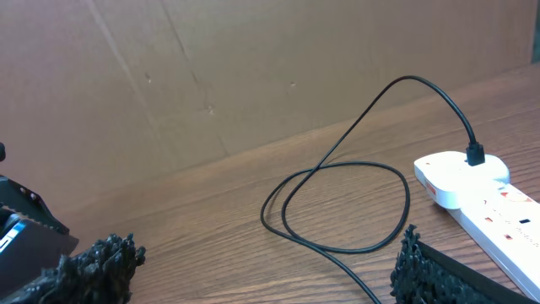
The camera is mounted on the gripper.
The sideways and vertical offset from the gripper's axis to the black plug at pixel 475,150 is 0.204 metres right and 0.040 metres down.
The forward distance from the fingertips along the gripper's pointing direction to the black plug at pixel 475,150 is 0.174 metres.
